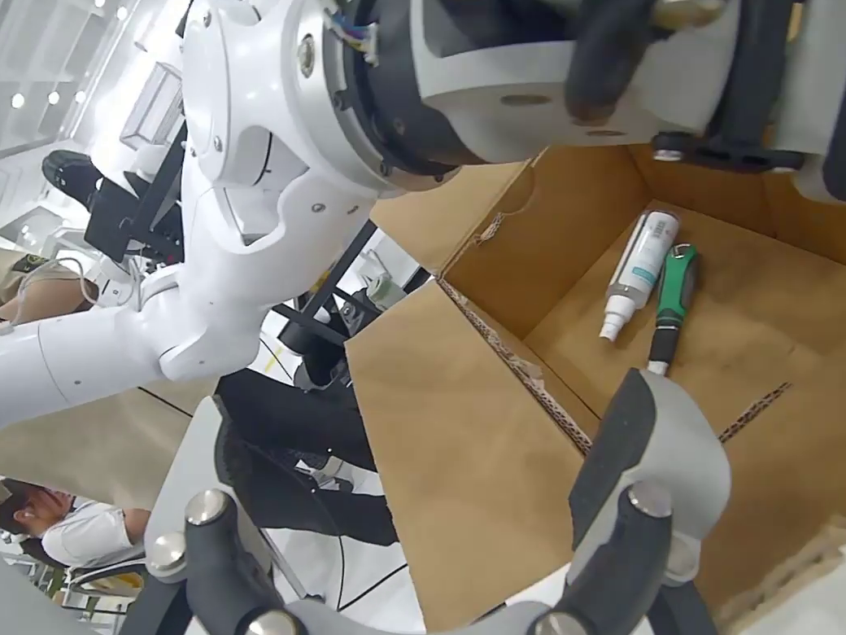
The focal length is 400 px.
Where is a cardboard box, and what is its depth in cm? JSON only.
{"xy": [485, 382], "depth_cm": 28.8}
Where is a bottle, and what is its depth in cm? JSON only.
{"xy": [633, 280], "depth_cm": 38.2}
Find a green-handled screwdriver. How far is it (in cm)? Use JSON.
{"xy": [680, 265], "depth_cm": 36.6}
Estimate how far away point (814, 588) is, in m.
0.24
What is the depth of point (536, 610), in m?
0.06
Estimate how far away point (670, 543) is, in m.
0.07
